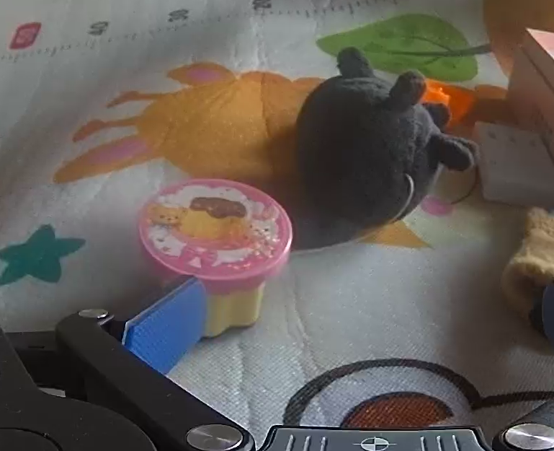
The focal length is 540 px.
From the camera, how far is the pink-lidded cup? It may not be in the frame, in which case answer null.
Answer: The pink-lidded cup lies at roughly 186 mm from the camera.
